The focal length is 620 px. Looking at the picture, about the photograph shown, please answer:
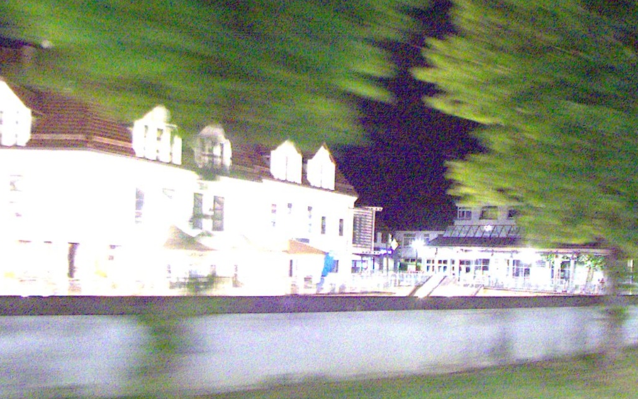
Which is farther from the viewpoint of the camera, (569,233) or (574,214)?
(569,233)

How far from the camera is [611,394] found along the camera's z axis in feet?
23.3

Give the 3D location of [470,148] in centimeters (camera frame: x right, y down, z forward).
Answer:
(228, -71, 957)

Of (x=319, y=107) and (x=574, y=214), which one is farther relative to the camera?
(x=574, y=214)

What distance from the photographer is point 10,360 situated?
5.72m

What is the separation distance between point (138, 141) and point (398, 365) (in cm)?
2745

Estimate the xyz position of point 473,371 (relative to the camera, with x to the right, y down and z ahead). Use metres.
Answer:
(2.07, 2.22, 8.18)

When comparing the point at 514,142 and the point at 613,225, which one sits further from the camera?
the point at 514,142

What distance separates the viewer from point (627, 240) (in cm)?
939

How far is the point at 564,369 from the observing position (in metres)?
8.65

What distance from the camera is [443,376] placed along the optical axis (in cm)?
782

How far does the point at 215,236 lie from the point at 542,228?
7076 millimetres

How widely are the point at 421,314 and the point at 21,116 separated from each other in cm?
2815

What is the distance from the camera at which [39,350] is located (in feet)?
19.3

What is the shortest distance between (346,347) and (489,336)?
2.92 m

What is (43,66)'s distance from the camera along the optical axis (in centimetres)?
386

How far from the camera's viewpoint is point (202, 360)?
271 inches

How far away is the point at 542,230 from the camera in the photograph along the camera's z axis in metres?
10.1

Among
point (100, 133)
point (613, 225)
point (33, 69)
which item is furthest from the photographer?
point (100, 133)

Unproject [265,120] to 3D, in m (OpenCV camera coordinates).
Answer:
(-0.42, -0.58, 4.91)

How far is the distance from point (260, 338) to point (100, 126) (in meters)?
27.0

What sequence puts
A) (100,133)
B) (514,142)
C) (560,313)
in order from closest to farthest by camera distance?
(514,142) < (560,313) < (100,133)

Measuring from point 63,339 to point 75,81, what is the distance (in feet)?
8.60
